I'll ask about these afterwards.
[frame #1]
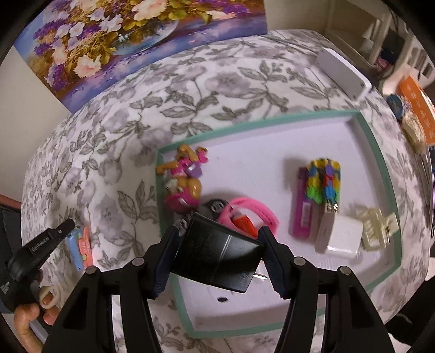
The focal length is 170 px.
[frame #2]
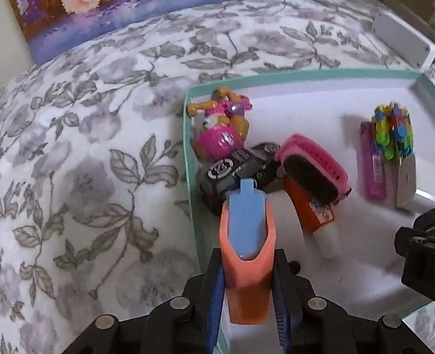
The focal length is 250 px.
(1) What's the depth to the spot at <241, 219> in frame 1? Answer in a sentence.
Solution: I'd estimate 6.4 inches.
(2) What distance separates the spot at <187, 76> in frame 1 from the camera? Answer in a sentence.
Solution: It's about 10.0 inches away.
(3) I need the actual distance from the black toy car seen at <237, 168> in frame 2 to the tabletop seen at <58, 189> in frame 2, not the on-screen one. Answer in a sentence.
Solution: It comes to 7.8 inches.
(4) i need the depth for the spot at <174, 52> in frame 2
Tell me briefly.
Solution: Somewhere near 12.0 inches.
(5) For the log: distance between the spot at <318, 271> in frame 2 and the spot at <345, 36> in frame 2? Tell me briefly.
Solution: Somewhere around 13.3 inches.
